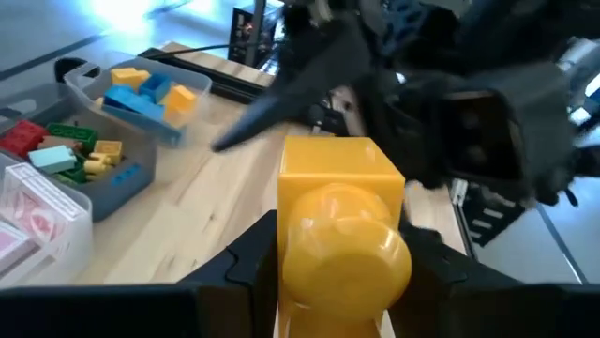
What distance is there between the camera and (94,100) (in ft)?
1.616

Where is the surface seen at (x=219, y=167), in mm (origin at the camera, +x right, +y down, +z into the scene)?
(-141, -8, 523)

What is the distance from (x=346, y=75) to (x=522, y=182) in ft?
0.302

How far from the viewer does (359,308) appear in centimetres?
6.4

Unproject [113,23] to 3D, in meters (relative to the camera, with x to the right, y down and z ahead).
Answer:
(-1.740, -1.377, 2.776)

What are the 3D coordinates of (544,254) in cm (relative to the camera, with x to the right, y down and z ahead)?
(153.6, 52.5, 190.0)

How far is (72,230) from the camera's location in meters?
0.302

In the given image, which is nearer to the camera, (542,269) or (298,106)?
(298,106)

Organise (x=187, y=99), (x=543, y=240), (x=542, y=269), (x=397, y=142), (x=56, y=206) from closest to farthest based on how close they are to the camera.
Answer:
(x=397, y=142) → (x=56, y=206) → (x=187, y=99) → (x=542, y=269) → (x=543, y=240)

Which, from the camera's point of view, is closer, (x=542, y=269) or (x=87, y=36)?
(x=542, y=269)

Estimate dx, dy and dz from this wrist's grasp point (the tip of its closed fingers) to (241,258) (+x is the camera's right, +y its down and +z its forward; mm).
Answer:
(-24, 1, -41)

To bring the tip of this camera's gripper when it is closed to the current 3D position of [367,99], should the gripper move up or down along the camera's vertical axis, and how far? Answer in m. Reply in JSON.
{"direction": "up", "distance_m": 0.058}

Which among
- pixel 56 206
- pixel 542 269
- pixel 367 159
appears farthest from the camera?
pixel 542 269

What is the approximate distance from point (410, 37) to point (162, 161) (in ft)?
1.390

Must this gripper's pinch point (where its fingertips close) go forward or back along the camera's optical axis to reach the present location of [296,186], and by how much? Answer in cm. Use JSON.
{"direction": "back", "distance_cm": 3.5}

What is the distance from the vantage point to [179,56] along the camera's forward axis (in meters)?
0.735

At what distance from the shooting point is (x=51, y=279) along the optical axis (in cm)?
29.6

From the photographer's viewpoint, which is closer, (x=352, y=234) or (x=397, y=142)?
(x=352, y=234)

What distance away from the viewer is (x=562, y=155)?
134mm

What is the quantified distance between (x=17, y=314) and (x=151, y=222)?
416 mm

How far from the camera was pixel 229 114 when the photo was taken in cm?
65.0

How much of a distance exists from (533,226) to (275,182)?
2314 millimetres

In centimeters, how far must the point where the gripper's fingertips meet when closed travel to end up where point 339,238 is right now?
5.1

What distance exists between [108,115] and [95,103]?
0.032 m

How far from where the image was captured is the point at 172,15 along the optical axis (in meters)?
3.241

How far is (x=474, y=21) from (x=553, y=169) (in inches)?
4.02

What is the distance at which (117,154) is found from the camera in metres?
0.451
